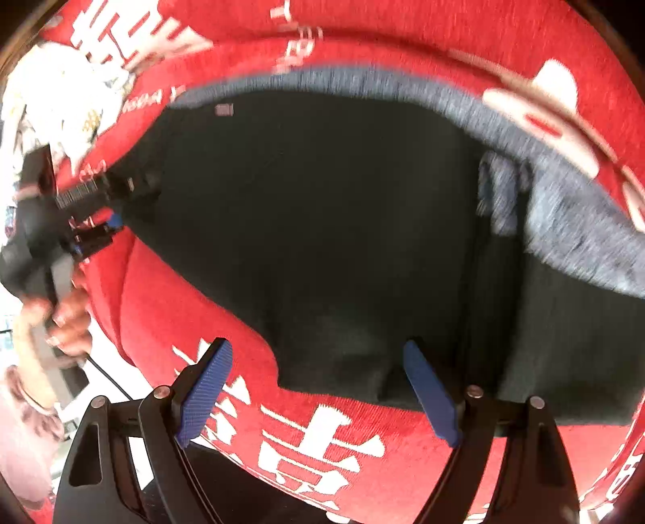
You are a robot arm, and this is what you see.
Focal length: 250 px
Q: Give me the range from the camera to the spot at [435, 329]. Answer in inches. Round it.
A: Approximately 5 inches.
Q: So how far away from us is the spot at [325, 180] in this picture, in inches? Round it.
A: Roughly 5 inches from the viewpoint.
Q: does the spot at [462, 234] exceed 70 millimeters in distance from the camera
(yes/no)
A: yes
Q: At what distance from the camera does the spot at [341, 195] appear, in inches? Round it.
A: Roughly 5 inches.
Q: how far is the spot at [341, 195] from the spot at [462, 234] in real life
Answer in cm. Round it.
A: That's roughly 7 centimeters.
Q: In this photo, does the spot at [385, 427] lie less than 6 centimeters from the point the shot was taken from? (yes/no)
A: no
